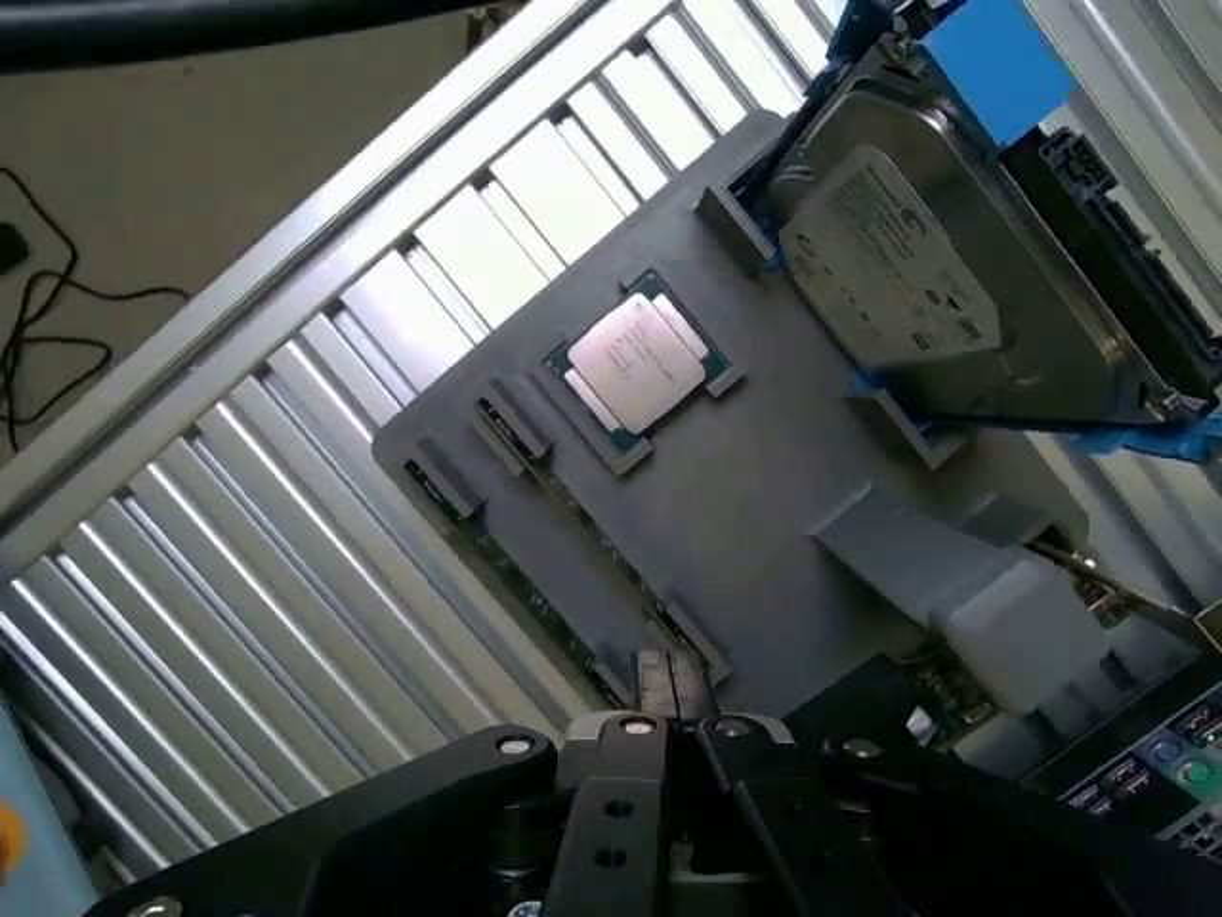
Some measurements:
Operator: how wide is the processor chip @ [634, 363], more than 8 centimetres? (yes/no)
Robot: No.
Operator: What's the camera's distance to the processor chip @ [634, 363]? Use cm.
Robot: 28.3 centimetres.
